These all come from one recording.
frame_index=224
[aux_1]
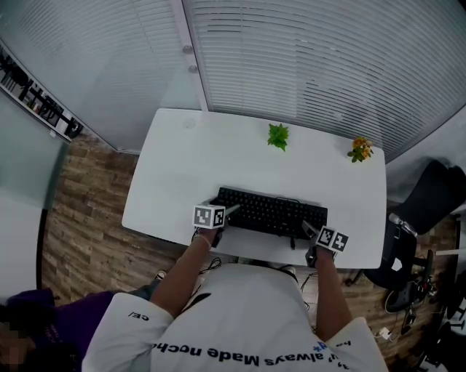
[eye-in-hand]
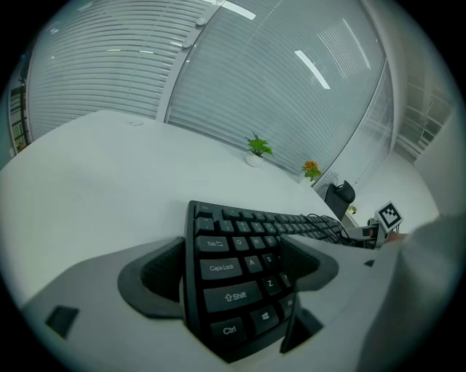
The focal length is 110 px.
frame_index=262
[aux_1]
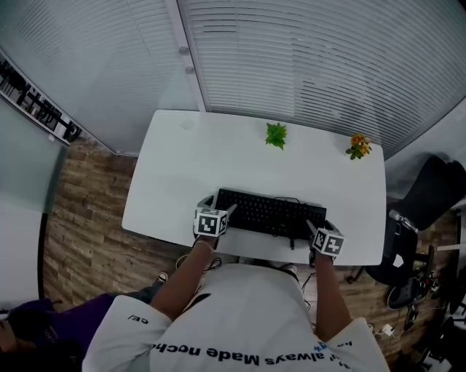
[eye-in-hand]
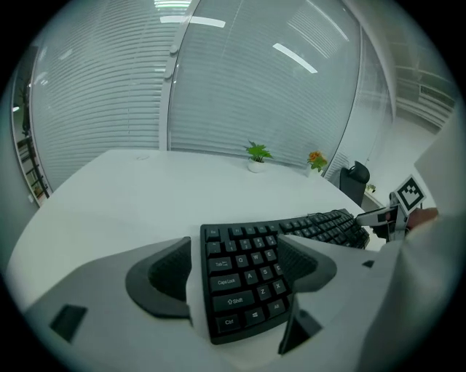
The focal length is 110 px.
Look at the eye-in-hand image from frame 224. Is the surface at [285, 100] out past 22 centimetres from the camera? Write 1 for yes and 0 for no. 1
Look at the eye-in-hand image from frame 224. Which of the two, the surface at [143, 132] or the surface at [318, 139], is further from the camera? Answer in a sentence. Measured from the camera, the farther of the surface at [143, 132] and the surface at [318, 139] is the surface at [318, 139].
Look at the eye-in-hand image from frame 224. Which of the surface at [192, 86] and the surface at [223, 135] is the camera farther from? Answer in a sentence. Of the surface at [192, 86] and the surface at [223, 135], the camera is farther from the surface at [223, 135].
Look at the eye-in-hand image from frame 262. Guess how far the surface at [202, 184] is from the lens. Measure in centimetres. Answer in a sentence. Seen from the camera, the surface at [202, 184] lies at a depth of 28.6 centimetres.
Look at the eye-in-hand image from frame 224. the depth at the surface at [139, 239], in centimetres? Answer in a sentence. The distance from the camera to the surface at [139, 239] is 9.4 centimetres.
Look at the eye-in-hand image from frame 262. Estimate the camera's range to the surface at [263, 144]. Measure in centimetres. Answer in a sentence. The surface at [263, 144] appears at a camera distance of 49.9 centimetres.
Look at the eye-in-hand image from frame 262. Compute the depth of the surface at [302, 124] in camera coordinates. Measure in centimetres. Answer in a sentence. Measured from the camera, the surface at [302, 124] is 49.7 centimetres away.
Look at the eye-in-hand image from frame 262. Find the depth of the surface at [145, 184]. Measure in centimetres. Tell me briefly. The depth of the surface at [145, 184] is 22.3 centimetres.
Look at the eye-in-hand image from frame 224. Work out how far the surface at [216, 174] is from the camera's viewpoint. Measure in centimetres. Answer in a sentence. Looking through the camera, the surface at [216, 174] is about 26.2 centimetres away.
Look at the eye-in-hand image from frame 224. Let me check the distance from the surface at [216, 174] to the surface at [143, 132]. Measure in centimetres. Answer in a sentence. Measured point to point, the surface at [216, 174] and the surface at [143, 132] are 24.3 centimetres apart.
